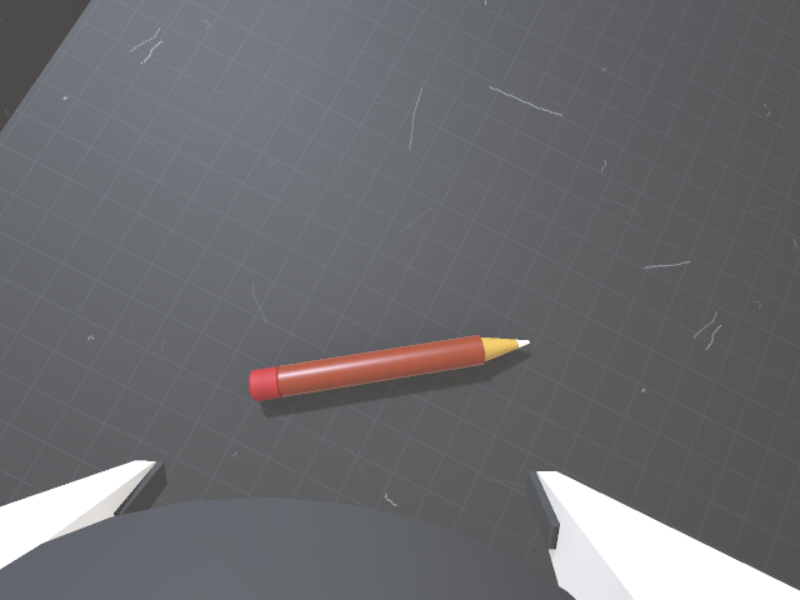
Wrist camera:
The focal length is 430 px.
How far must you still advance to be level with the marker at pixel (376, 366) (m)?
Moving straight along its axis, the tool tip reaches the level of the marker at pixel (376, 366) after 0.102 metres.
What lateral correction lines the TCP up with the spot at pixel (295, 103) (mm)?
The left/right gap between the gripper fingers and the spot at pixel (295, 103) measures 44 millimetres to the left.
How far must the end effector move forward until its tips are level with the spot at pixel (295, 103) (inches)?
Along the gripper's pointing direction, the spot at pixel (295, 103) lies ahead of the fingertips by 6.6 inches.
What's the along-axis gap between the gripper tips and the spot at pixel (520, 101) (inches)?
The spot at pixel (520, 101) lies ahead of the gripper tips, along the gripper axis, by 7.0 inches.
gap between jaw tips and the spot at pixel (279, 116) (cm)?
The straight-line distance between the gripper tips and the spot at pixel (279, 116) is 19.8 centimetres.
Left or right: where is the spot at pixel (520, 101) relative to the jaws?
To grasp the spot at pixel (520, 101), the jaws have to slide right.
